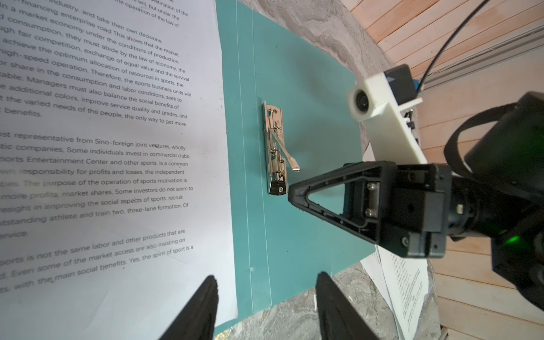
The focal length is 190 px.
**how far away is the point at (x=180, y=14) from the camera in this shot
I need it in cm. Tell me briefly.**
Close to 17.0 cm.

**Of the two, the point at (x=144, y=222) and the point at (x=444, y=269), which one is farther back? Tell me briefly.**
The farther one is the point at (x=444, y=269).

**how far between the point at (x=180, y=14) and the files located at (x=118, y=147)
I need it in cm. Tell me briefly.**
About 12.5 cm, straight-line.

**Let me know the depth of the files located at (x=118, y=147). I need it in cm. Tell me briefly.**
13.3 cm.

